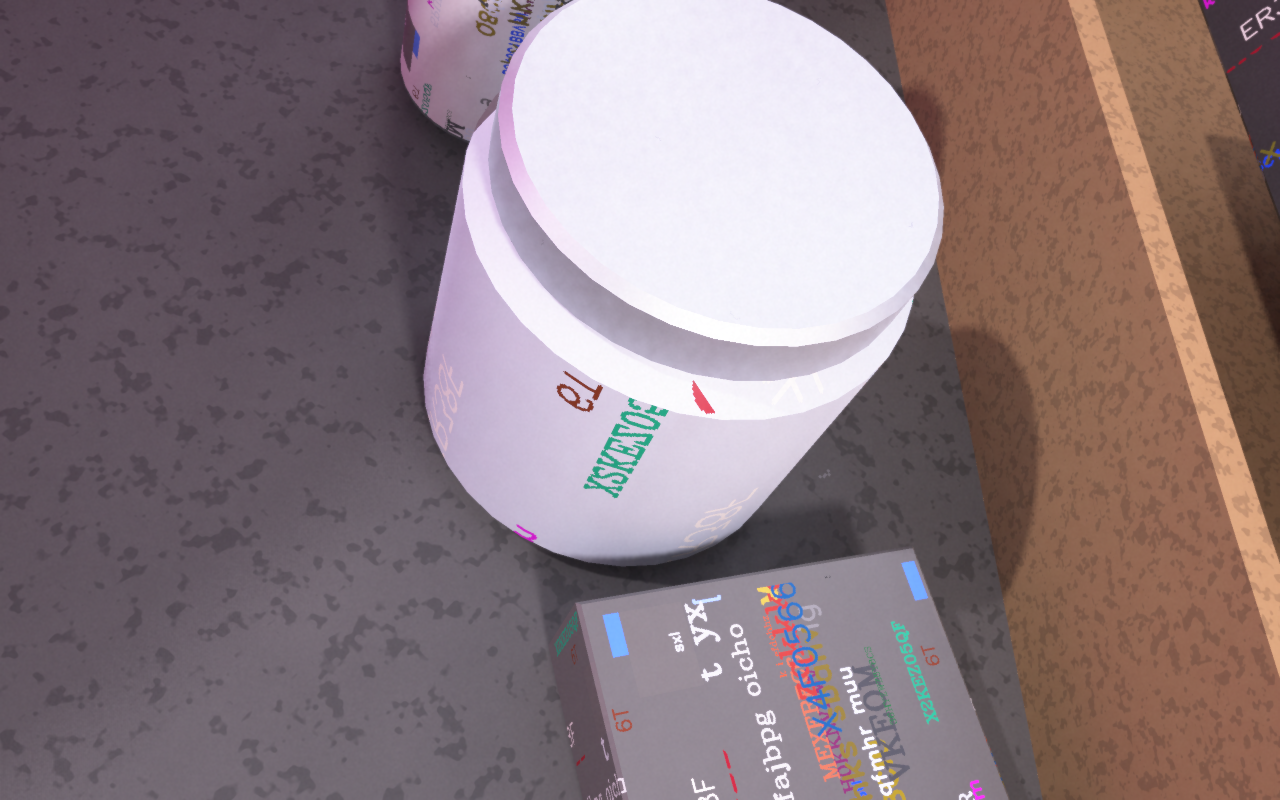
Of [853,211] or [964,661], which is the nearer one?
[853,211]

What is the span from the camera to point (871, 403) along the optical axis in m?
0.295

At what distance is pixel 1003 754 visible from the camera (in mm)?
256

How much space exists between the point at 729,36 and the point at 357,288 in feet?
0.369

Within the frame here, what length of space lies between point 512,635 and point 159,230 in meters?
0.126

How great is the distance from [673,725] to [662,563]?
0.173ft

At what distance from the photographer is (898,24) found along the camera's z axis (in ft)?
1.208

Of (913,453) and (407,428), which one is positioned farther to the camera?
(913,453)

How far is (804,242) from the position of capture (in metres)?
0.188

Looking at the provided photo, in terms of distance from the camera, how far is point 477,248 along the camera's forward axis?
194 millimetres

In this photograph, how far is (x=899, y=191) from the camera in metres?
0.200

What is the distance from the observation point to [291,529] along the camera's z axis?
23.8 centimetres

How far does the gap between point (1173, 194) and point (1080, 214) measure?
0.416 feet

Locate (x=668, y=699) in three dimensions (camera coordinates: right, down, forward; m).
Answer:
(0.005, 0.056, 0.212)

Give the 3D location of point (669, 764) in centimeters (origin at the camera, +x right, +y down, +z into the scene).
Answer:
(0.5, 6.6, 20.6)

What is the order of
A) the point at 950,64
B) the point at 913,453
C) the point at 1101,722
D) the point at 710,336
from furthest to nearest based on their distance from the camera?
the point at 950,64
the point at 913,453
the point at 1101,722
the point at 710,336

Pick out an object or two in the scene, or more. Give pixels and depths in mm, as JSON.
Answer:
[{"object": "jar", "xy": [670, 270], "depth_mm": 177}]

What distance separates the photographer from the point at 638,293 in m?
0.174
